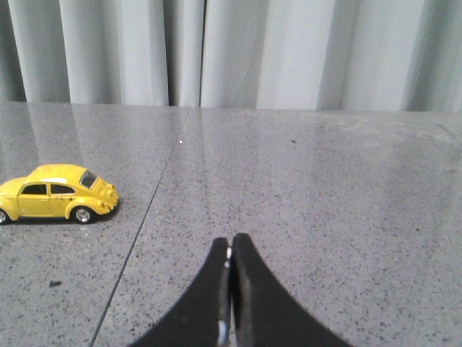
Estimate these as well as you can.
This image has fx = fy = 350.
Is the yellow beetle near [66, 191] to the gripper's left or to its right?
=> left
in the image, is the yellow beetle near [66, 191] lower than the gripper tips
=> no
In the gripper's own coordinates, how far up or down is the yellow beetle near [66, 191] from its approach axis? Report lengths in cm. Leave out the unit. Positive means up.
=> -5.4
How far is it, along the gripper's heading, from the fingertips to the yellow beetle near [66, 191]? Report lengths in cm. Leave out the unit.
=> 17.2
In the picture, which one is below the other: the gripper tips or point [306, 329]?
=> point [306, 329]
